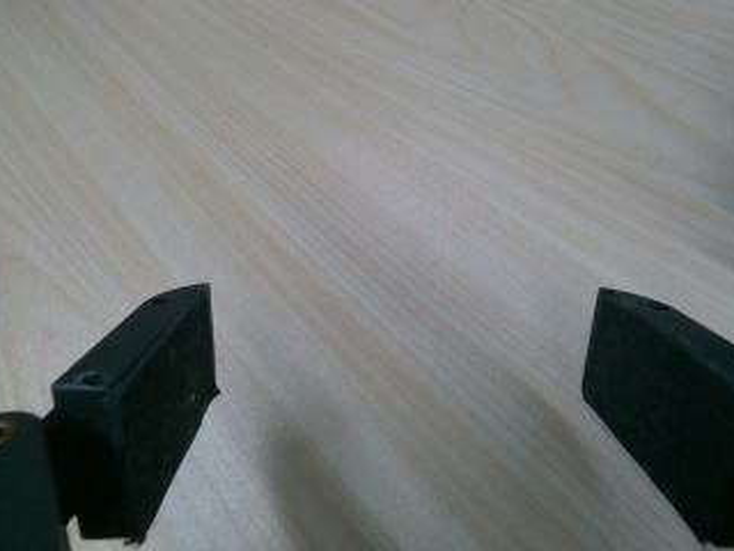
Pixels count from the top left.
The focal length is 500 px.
Could you estimate how far the point at <471, 141> is from the camera?
Approximately 15.4 cm.
Identify the one closer to the camera: the point at <372, 412> or the point at <719, 60>.
The point at <372, 412>.
How do the point at <686, 412> and the point at <212, 173> compare, which is closer to the camera?
The point at <686, 412>.
Which of the point at <666, 386> and the point at <336, 67> is at the front, depth-wise?
The point at <666, 386>.
